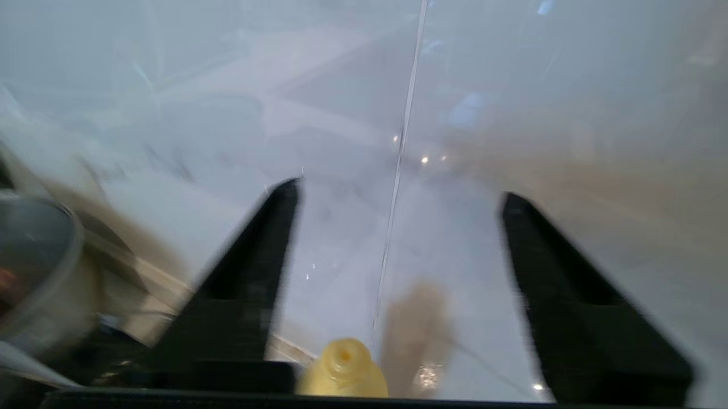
Measured from the camera, point <125, 318> is 42.4 cm away.
